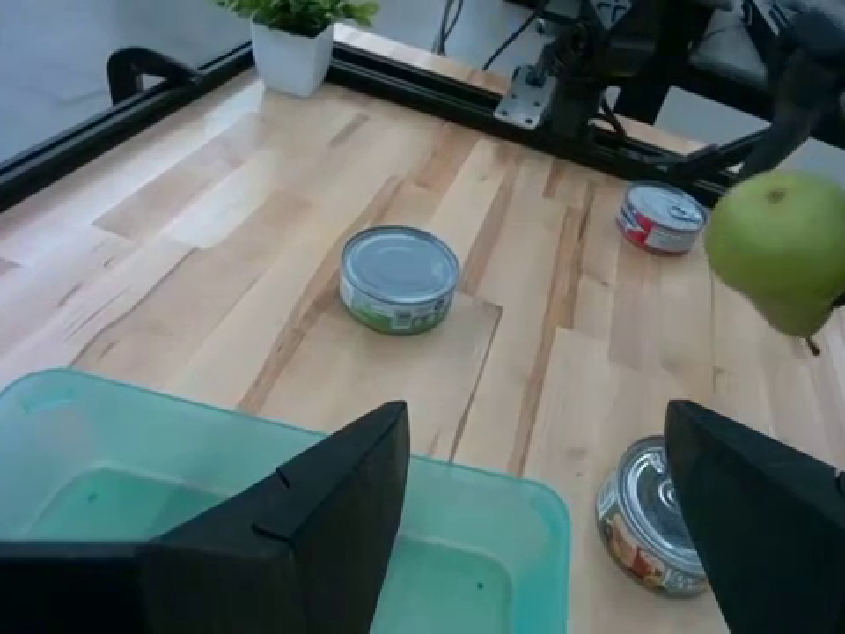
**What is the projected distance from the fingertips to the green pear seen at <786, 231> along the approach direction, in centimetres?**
16.8 centimetres

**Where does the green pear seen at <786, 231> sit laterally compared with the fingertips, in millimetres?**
127 millimetres to the right

